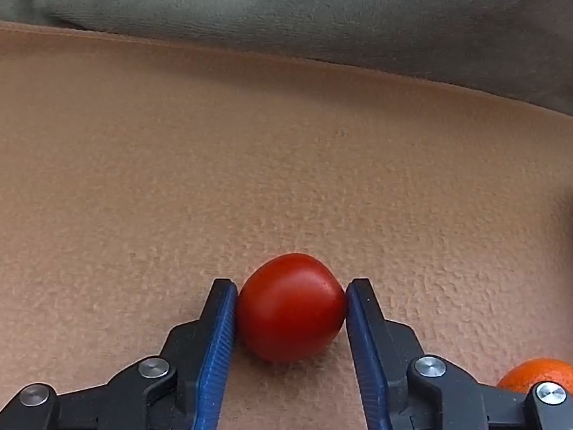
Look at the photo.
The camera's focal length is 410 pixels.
Query: I'm about to grab the tomato seen at (x=291, y=305). How wide is it? Answer in a sentence.
Result: Measured across, the tomato seen at (x=291, y=305) comes to 3.2 cm.
Query: Where along the depth axis is the tomato seen at (x=291, y=305), counting from the camera? Answer in a sentence.
Result: The depth at the tomato seen at (x=291, y=305) is 10.6 cm.
